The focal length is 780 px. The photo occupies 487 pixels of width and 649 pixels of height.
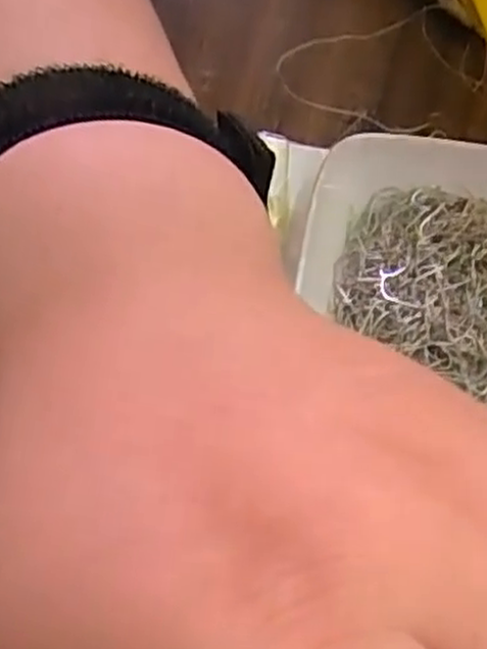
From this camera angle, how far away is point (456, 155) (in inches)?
9.34

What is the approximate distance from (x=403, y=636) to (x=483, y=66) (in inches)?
9.80

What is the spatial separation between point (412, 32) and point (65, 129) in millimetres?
175

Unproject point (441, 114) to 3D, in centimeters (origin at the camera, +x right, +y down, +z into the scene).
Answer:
(7.0, -7.3, 26.7)

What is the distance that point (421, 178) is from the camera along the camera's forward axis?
0.243 m

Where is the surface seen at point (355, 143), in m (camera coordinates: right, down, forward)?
(0.036, -0.056, 0.241)

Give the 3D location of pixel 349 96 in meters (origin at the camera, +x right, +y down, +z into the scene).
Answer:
(0.038, -0.080, 0.271)

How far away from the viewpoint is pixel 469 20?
10.59 inches

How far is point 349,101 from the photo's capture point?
10.68 inches

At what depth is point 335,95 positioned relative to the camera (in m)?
0.272

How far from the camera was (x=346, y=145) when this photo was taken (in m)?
0.241

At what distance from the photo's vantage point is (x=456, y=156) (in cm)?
23.7

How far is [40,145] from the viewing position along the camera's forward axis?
0.143 meters

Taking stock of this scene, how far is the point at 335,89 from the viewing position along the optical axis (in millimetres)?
273
